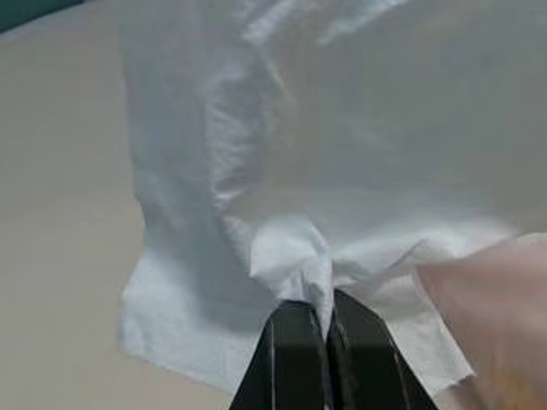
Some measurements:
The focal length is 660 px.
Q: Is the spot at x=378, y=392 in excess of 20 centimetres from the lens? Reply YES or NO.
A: NO
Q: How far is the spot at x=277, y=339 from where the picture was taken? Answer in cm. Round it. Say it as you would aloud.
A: Nine centimetres
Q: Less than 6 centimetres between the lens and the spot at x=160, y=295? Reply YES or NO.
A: NO
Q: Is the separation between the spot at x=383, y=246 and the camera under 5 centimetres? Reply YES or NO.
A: NO
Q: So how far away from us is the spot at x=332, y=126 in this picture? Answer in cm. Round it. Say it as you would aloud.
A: Eleven centimetres
